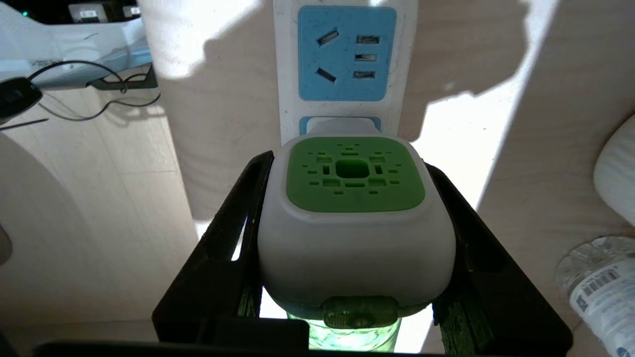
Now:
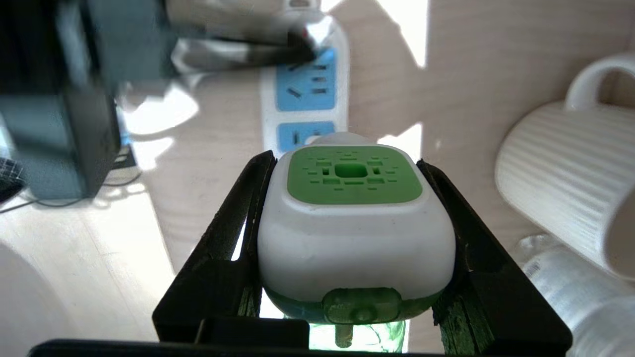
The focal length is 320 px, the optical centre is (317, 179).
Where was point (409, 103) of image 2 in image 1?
[514, 57]
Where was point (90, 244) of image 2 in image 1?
[108, 161]
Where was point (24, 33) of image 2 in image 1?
out of view
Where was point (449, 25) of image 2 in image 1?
out of view
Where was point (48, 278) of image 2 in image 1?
[69, 189]
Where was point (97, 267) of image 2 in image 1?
[115, 184]
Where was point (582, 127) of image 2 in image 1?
out of view
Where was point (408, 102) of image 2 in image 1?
[513, 56]
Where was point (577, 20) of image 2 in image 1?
out of view
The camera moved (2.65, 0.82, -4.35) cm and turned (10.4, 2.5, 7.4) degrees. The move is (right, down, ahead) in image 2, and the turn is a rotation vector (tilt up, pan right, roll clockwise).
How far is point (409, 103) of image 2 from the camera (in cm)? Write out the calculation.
In image 1: (514, 57)
Lens distortion: small
Without the rotation = (514, 57) rotated by (-10.4, -2.5, -7.4) degrees = (473, 101)
Shift in x = 473 - 409 = 64 px
Pixels from centre = 473 - 317 = 156 px
Depth = (focal length * move right - pixels from centre * move ahead) / shift = (320 * 2.65 - 156 * (-4.35)) / 64 = (848 - (-678.6)) / 64 = 1526.6 / 64 = 23.9 cm
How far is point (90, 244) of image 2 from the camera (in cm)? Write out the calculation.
In image 1: (108, 161)
Lens distortion: small
Without the rotation = (108, 161) rotated by (-10.4, -2.5, -7.4) degrees = (88, 249)
Shift in y = 249 - 244 = 5 px, too small to triangulate
Estimated depth ~ 115.8 cm
